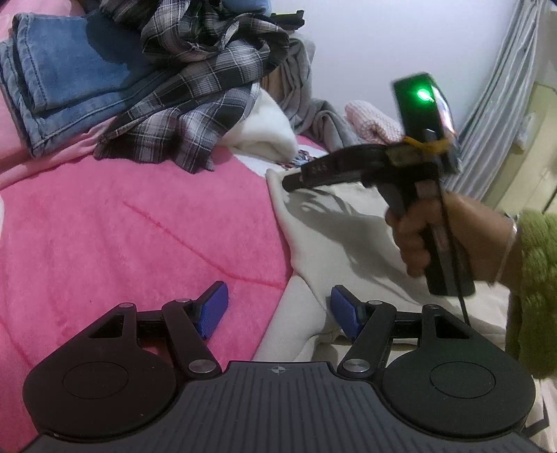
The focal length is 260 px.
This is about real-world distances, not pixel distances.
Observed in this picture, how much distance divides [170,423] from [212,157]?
0.268 m

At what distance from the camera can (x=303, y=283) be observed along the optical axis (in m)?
0.170

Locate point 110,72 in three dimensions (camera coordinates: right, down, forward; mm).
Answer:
(-175, -164, 192)

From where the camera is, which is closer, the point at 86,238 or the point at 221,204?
the point at 86,238

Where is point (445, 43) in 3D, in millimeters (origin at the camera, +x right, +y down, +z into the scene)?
(1158, -1296, 1177)

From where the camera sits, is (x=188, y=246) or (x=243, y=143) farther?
(x=243, y=143)

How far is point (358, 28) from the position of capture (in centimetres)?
123.9

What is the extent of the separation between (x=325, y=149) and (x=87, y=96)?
443 mm

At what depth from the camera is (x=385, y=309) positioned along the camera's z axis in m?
0.095

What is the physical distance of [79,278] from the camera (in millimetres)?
108

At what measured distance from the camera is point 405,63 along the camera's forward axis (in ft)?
4.347

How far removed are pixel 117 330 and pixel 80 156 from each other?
190 millimetres

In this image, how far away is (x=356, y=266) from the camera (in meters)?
0.200

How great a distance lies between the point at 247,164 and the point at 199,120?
0.291ft

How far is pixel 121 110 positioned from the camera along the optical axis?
0.678ft

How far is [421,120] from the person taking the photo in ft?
0.498

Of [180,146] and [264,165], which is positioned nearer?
[180,146]
